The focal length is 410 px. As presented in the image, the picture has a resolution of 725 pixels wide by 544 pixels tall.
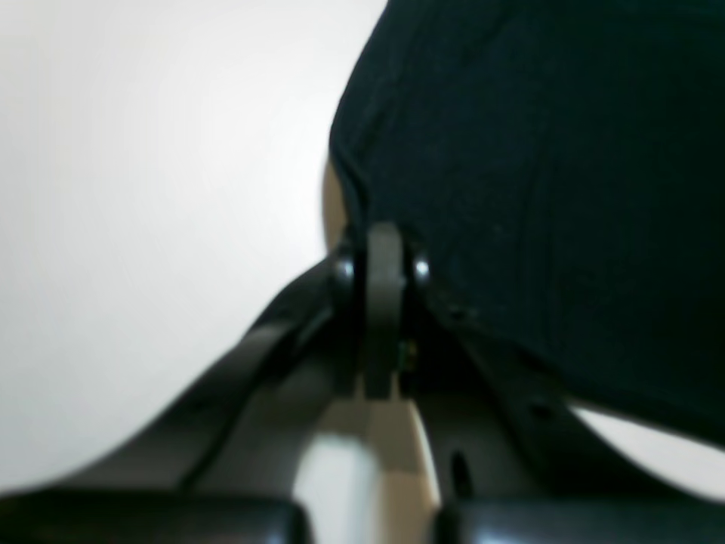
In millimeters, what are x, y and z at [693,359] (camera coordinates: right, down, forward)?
(129, 34, 156)

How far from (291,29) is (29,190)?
0.368 ft

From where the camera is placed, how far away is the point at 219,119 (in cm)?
15.3

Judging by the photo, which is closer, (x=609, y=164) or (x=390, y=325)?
(x=390, y=325)

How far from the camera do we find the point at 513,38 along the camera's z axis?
0.569 feet

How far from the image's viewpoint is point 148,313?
0.131 metres

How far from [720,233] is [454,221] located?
115 millimetres

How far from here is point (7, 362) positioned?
12.4 centimetres

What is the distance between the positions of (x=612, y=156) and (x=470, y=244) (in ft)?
0.248

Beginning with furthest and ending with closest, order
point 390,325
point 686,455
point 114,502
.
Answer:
point 686,455, point 390,325, point 114,502

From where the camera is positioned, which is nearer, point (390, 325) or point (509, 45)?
point (390, 325)

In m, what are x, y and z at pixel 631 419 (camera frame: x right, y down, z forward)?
(0.100, 0.055, 0.149)

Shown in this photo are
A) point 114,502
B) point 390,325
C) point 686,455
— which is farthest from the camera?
point 686,455

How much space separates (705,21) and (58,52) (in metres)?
0.278

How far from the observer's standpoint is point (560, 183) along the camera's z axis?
164mm

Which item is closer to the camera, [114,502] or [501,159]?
[114,502]

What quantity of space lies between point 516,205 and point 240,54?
0.123 metres

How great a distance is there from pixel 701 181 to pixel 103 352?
0.235 metres

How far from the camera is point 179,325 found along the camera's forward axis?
0.131 meters

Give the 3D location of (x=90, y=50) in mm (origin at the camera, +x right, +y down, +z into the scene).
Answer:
(-103, -84, 157)

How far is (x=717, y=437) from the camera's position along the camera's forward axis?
0.150 m

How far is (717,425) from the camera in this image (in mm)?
151

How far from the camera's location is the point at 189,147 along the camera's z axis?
5.86 inches
